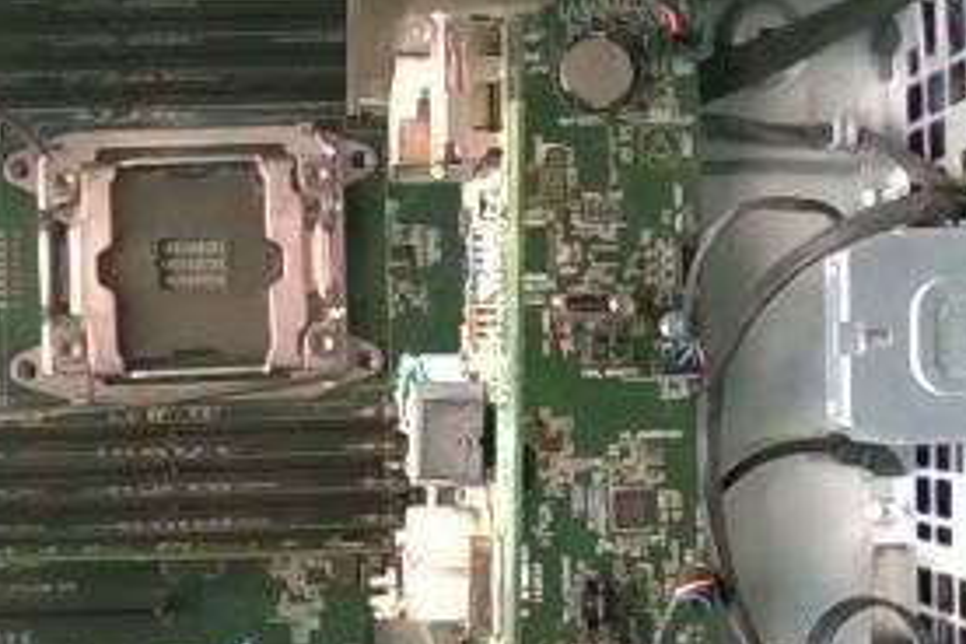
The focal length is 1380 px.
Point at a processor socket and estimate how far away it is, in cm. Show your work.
Pixel: (190, 246)
Endpoints: (40, 269), (344, 258)
Size in pixels = √((344 - 40)² + (269 - 258)²) = 304 px
Actual size ≈ 8.4 cm
Distance from the camera = focal length × actual size / size in pixels = 1380 × 8.4 / 304 = 38.1 cm
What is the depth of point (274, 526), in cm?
38.3
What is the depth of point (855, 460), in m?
0.398
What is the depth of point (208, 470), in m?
0.383
